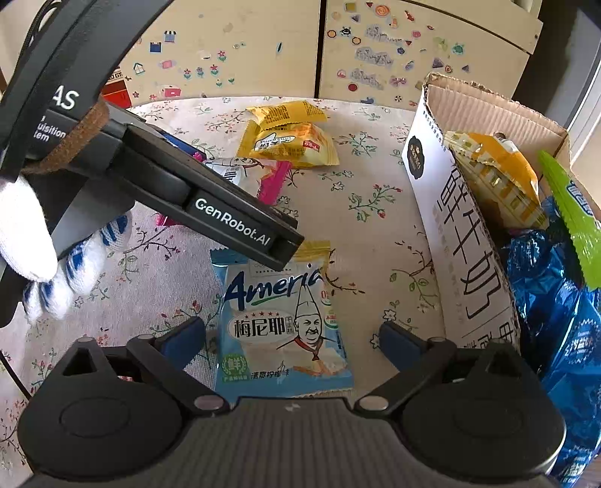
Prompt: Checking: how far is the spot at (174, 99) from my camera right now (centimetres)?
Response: 31.2 cm

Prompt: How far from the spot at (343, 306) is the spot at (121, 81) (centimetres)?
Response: 61.9 cm

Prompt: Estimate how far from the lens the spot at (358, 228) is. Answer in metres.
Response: 0.192 m

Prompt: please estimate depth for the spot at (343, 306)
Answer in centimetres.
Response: 16.0 cm

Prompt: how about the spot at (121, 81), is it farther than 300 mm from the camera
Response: yes

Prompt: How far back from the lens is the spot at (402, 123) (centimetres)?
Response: 28.4 cm

